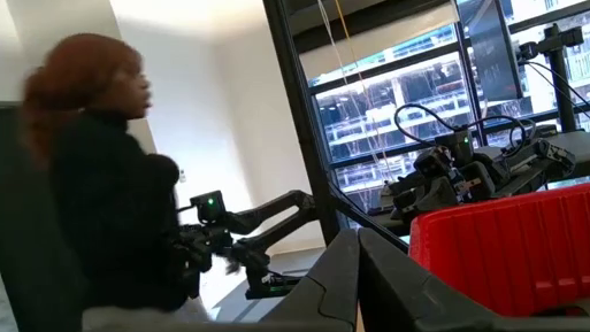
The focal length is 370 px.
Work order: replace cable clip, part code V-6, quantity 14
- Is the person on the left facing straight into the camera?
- No, they're side-on.
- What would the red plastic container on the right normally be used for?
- It is normally used for holding or carrying items.
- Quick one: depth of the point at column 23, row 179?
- 243 centimetres
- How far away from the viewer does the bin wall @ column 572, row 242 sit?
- 53 centimetres
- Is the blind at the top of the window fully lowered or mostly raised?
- Mostly raised
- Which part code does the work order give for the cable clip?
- The part code given for the cable clip is V-6.
